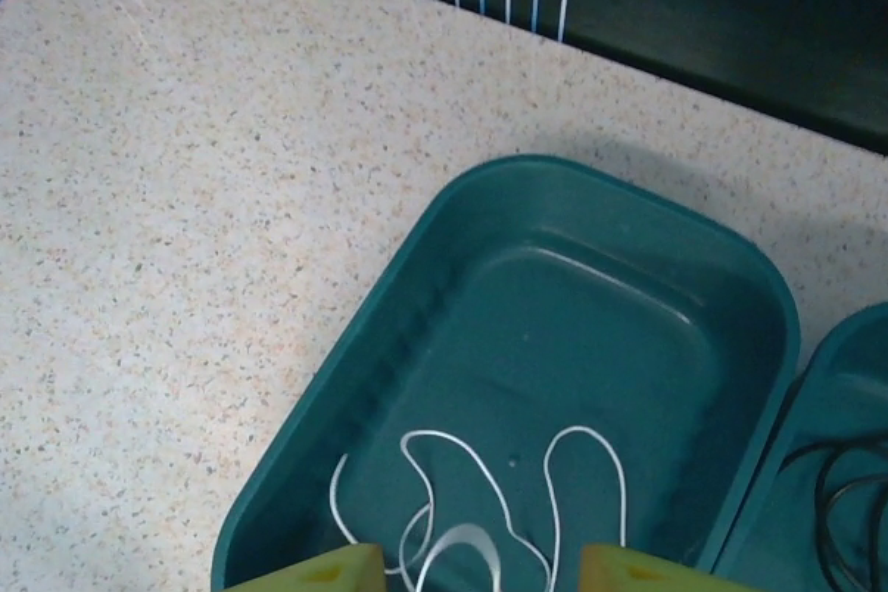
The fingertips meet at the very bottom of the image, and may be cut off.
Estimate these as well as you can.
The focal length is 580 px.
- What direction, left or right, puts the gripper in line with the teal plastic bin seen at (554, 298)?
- It's right for the teal plastic bin seen at (554, 298).
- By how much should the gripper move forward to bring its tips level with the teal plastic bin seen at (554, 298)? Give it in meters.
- Approximately 0.217 m.
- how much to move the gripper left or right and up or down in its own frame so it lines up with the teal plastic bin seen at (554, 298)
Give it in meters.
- In the tool frame, pointing the fingers straight at the teal plastic bin seen at (554, 298) calls for a shift of 0.040 m right and 0.033 m down.
